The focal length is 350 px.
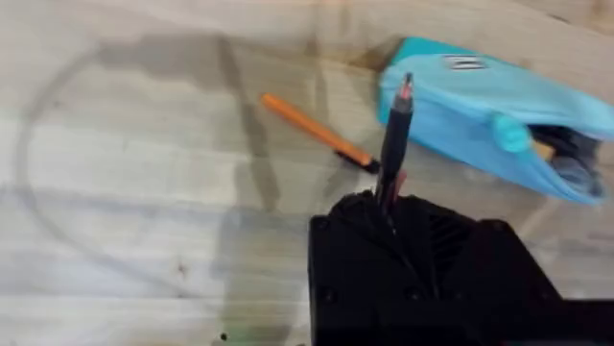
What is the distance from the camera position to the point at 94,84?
25.9cm

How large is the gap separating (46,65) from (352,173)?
0.26m

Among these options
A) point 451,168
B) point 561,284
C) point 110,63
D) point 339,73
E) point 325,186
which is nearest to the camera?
point 110,63

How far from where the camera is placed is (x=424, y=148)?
0.34m

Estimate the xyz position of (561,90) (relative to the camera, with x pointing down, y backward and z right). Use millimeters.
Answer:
(-65, -264, 195)

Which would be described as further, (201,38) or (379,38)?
(379,38)

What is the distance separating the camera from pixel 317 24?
0.29 meters

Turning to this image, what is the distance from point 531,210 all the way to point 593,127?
14.8 centimetres

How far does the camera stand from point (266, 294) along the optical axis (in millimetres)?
340

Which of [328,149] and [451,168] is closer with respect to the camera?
[328,149]

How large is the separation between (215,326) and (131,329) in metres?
0.07

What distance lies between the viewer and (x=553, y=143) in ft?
1.14

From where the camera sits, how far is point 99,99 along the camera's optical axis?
0.859 feet

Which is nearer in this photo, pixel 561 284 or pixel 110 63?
pixel 110 63

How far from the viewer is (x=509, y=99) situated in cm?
24.8

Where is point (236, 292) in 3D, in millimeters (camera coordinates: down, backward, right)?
(110, -331, -64)

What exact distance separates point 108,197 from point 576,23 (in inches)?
18.51

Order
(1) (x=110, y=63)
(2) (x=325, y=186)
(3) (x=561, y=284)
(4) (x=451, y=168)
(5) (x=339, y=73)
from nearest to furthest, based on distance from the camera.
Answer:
(1) (x=110, y=63) < (5) (x=339, y=73) < (2) (x=325, y=186) < (4) (x=451, y=168) < (3) (x=561, y=284)

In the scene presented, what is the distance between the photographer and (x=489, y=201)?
1.256 ft

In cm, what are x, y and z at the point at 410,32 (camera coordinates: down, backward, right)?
(-12.8, -31.1, 9.4)

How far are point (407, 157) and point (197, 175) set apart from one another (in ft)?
0.65

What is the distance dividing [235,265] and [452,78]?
243 mm

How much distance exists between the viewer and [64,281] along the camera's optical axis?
0.946 ft
